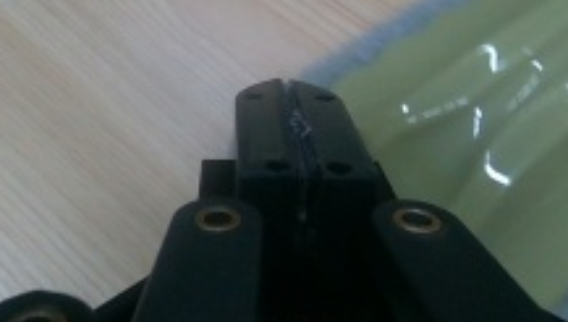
Work out how far the spot at (x=506, y=202) is from the camera's viewpoint. In cm, please. Answer in JSON.

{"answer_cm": 13.6}

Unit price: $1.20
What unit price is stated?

The stated unit price is $1.20.

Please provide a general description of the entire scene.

A black gripper extends into view from the bottom of the picture, with its two fingers close together. Behind it is a pale surface with a wood-grain appearance. On the right lies a shiny green item with a bluish-grey edge.

Can you tell how far the point seen at (x=561, y=132) is from the camera (cm)? Answer in JSON.

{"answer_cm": 14.2}

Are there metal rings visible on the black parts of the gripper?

Yes, there are.

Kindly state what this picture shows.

The picture shows a black robotic gripper above a light wood-grain surface, beside a glossy green item.

